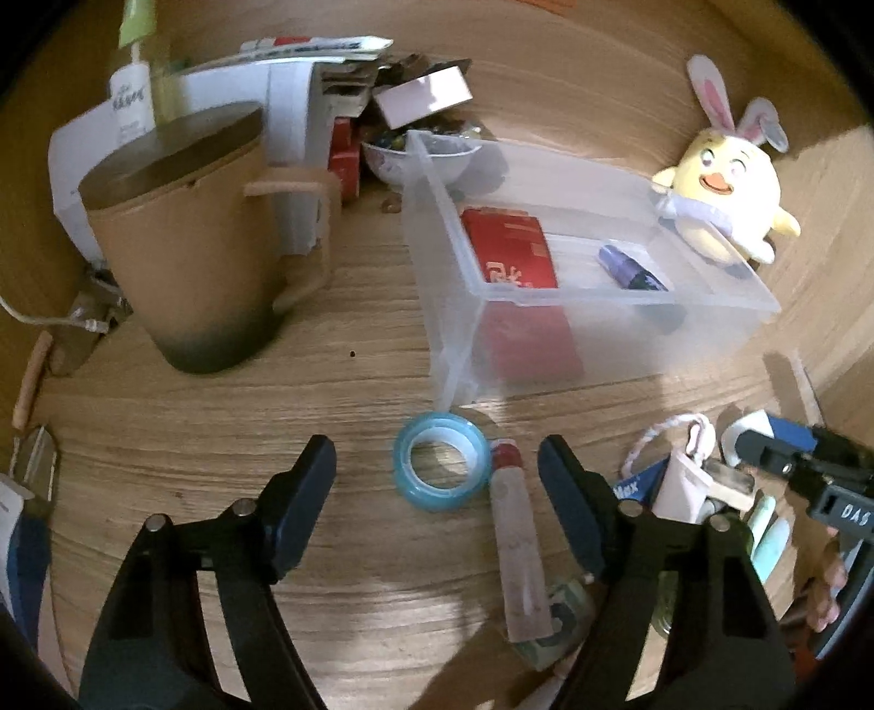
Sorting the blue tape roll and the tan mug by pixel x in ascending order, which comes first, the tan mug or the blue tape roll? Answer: the tan mug
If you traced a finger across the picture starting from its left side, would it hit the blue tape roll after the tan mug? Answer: yes
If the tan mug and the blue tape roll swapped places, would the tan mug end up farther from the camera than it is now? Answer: yes
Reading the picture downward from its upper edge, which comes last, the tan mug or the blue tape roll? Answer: the blue tape roll
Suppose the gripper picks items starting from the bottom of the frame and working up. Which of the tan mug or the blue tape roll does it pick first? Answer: the blue tape roll
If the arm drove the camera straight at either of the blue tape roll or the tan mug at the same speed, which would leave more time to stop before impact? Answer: the blue tape roll
